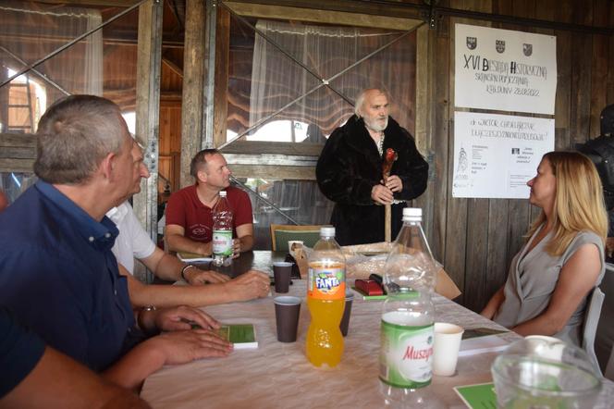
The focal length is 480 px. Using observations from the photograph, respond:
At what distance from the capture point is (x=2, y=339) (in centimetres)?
65

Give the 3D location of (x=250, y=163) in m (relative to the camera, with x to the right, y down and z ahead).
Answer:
(-0.46, -0.34, 3.88)

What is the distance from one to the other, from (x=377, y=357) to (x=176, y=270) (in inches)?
46.8

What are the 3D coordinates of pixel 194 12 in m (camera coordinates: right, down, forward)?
(-0.87, -1.49, 3.69)

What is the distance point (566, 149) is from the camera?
4.50 m

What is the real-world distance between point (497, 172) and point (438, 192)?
0.63 meters

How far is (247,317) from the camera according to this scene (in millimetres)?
1389

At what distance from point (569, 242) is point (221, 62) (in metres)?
2.91

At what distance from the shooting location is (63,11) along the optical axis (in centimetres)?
362

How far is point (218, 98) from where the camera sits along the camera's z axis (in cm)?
377

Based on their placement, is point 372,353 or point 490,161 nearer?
point 372,353

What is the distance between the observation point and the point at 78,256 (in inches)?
38.1

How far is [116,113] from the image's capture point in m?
1.13

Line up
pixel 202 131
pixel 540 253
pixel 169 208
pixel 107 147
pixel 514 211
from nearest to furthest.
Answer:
pixel 107 147
pixel 540 253
pixel 169 208
pixel 202 131
pixel 514 211

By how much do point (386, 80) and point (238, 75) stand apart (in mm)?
1275

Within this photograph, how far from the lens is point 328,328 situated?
1.07 m

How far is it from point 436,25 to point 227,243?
3.05 metres

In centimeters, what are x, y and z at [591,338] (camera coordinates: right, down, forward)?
(96, 45, 161)

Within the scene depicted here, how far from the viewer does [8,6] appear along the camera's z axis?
3.55 m

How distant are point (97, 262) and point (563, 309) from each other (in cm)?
146

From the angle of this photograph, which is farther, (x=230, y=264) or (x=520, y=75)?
(x=520, y=75)

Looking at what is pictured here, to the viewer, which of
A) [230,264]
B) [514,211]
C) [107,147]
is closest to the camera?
[107,147]

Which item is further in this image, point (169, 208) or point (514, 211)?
point (514, 211)
